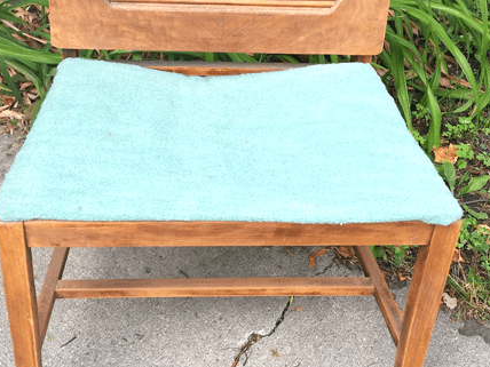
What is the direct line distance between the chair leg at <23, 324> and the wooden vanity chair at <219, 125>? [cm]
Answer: I'd say 33.8 centimeters.
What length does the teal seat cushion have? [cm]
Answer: I make the teal seat cushion about 47.3 centimeters.
